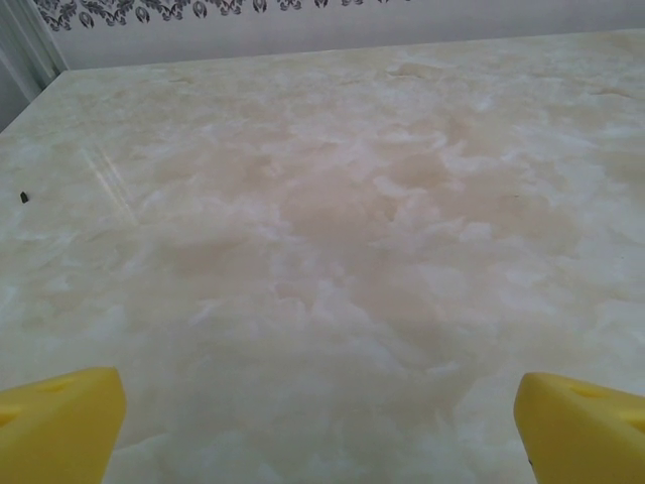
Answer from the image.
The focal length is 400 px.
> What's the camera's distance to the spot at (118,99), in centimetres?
37.0 centimetres
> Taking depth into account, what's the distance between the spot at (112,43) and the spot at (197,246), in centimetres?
32.6 centimetres
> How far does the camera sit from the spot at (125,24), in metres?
0.410 metres
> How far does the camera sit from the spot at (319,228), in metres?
0.233 metres
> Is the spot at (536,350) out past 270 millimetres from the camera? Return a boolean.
False
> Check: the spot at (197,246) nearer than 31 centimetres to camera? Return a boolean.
True
